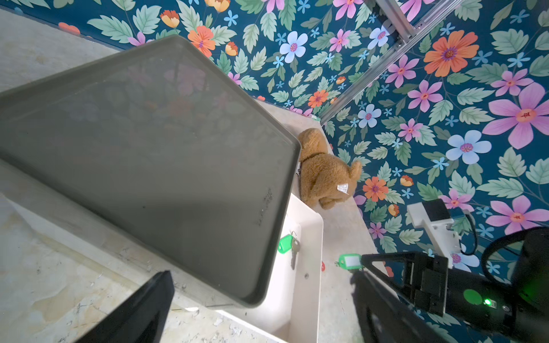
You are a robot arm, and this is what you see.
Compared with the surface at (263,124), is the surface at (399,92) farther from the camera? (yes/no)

yes

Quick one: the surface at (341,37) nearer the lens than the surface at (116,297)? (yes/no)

no

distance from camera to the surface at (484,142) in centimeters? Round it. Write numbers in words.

fifty-two centimetres

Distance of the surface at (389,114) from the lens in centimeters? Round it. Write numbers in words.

seventy-one centimetres

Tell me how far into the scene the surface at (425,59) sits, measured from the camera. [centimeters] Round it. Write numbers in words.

sixty-three centimetres

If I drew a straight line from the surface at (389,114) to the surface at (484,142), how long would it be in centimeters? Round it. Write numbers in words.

twenty-six centimetres

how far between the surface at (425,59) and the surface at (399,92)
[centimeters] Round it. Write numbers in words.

eleven centimetres

